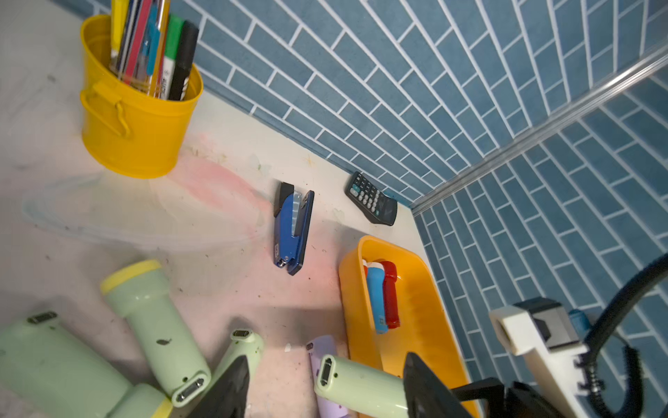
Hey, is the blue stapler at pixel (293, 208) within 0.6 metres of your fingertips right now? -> Yes
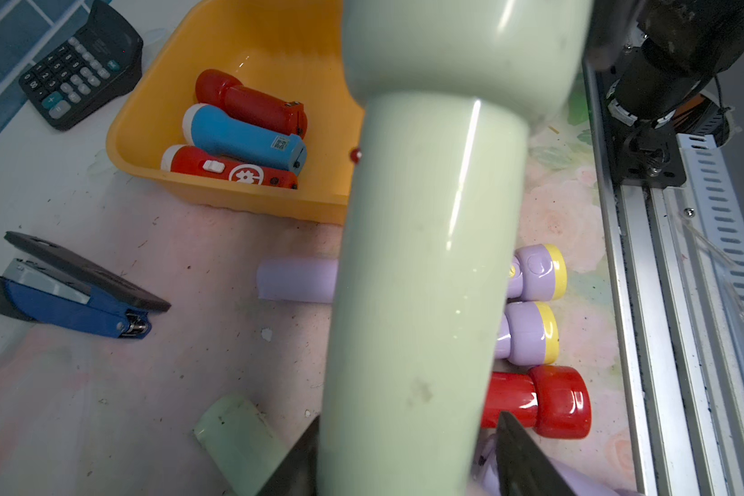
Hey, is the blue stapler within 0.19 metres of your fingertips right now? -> No
